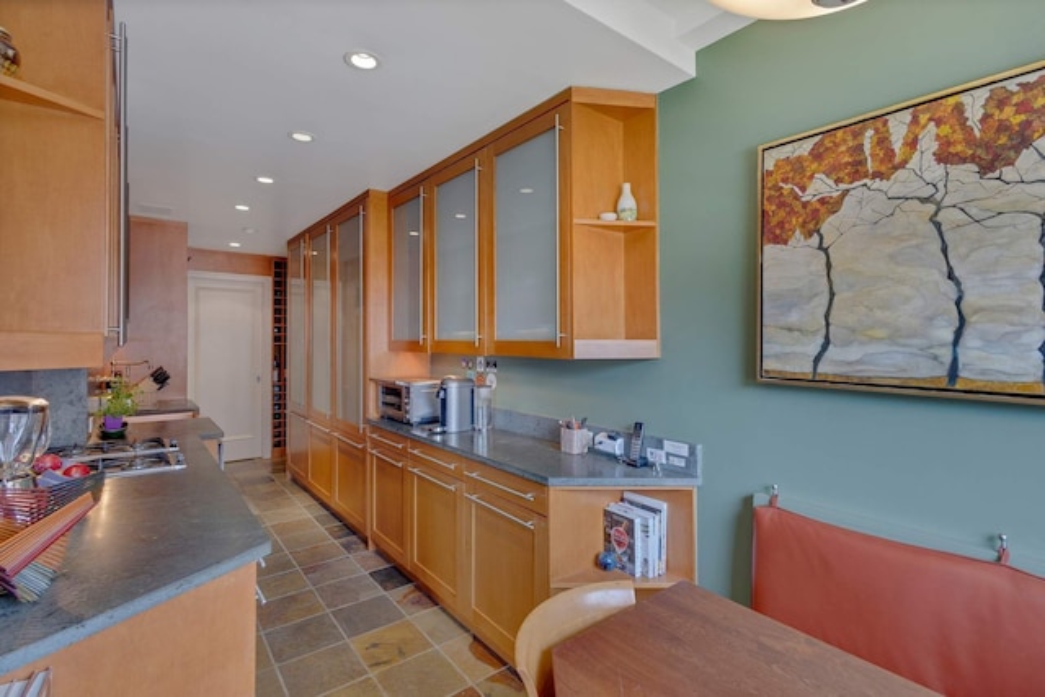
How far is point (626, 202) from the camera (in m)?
2.129
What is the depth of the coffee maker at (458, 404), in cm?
284.8
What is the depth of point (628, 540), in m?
1.905
